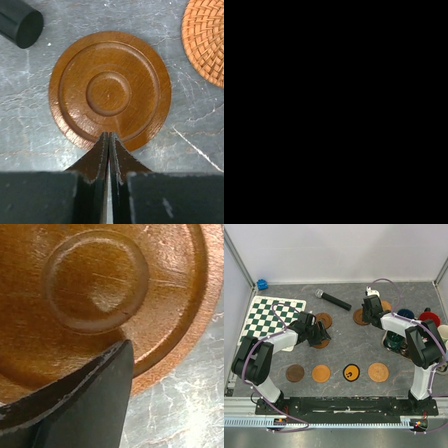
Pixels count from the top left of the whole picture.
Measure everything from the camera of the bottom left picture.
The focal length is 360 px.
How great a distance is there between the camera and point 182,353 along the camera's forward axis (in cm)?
16.6

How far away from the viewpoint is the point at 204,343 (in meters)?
0.181

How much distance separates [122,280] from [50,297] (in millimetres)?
26

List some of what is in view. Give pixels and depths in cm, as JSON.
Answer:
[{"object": "grooved brown wooden coaster", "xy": [68, 260], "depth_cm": 13.0}]

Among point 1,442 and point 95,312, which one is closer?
point 1,442

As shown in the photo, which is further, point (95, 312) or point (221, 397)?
point (221, 397)

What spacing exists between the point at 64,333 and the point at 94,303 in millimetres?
15

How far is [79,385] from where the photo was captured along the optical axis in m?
0.100

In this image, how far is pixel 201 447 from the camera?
0.220 meters

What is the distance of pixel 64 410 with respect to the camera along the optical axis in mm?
86

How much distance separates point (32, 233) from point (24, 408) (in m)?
0.060

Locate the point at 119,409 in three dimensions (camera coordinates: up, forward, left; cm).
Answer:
(-2.6, 13.2, -0.3)

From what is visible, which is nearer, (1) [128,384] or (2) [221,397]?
(1) [128,384]

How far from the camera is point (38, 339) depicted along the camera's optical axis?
0.461ft

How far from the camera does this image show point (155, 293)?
0.148 m

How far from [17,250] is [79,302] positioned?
0.092 feet

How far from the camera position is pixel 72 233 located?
127 mm

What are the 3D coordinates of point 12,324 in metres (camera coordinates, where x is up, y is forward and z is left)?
(0.004, 0.135, 0.032)
